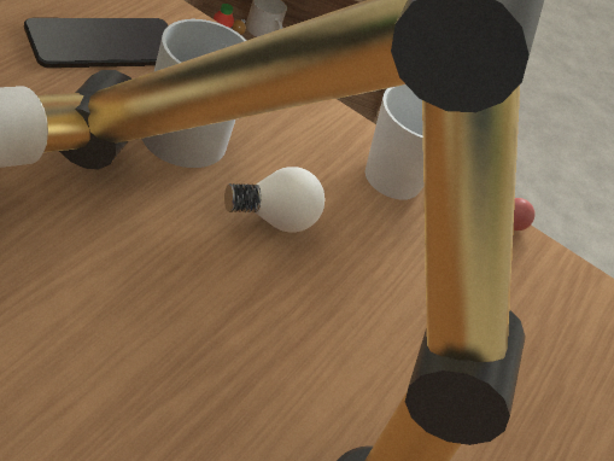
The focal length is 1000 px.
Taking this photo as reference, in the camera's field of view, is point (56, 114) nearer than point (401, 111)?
Yes

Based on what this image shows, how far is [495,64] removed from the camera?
440mm

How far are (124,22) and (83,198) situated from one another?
263 millimetres

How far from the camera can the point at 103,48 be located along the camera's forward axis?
1.008 meters

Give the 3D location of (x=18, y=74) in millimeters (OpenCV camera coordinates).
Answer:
(-274, -148, 957)

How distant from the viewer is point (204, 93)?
2.151 ft

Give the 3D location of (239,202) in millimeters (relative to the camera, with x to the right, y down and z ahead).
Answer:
(-59, -25, 870)

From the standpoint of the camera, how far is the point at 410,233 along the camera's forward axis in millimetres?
962

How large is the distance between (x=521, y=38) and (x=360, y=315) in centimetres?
46.8

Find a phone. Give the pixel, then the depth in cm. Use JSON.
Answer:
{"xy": [94, 41], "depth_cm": 101.3}

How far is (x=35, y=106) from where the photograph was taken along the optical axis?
79.9cm

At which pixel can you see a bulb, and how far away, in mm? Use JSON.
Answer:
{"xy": [280, 199], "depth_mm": 873}

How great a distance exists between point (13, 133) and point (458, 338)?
1.337ft

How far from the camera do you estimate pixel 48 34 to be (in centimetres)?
99.9

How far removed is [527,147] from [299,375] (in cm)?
200.3

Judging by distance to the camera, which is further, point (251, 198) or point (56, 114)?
point (251, 198)

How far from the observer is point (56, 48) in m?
0.986

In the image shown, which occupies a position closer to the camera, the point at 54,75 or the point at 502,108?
the point at 502,108

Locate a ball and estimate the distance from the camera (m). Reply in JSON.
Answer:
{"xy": [522, 214], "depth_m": 0.989}

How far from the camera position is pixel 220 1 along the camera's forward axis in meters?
2.705
